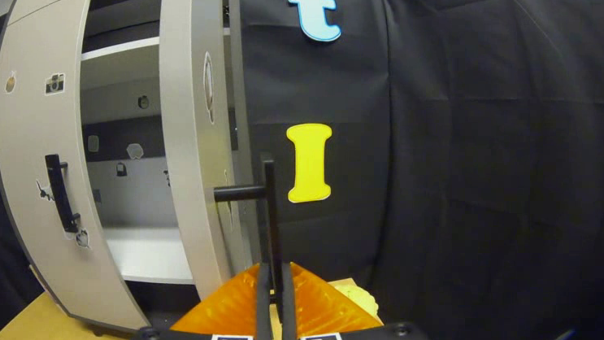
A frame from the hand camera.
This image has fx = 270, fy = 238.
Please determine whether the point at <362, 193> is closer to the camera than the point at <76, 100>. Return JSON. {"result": false}
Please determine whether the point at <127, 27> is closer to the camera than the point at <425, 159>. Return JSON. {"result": true}
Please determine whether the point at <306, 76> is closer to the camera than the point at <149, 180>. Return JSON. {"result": false}
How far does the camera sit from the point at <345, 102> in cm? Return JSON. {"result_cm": 44.3}
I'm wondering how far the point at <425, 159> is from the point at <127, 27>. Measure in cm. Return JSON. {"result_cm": 53.2}
